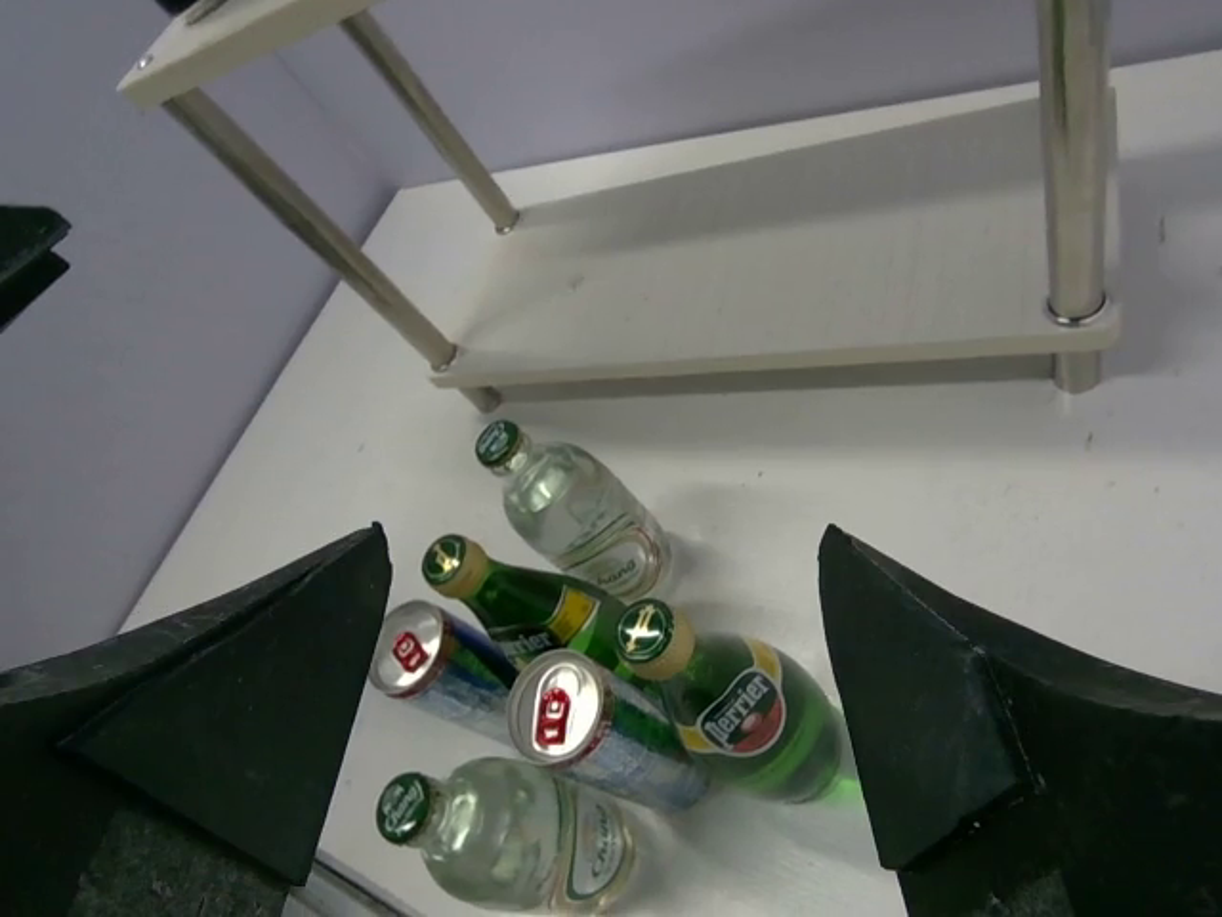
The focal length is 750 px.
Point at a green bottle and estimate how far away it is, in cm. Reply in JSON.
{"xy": [753, 717], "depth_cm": 30.6}
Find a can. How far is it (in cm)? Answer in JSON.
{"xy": [583, 725], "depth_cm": 32.4}
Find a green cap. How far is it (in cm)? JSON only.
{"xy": [405, 803], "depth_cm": 30.2}
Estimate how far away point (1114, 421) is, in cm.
41.6
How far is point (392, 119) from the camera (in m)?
0.893
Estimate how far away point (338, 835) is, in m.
0.515
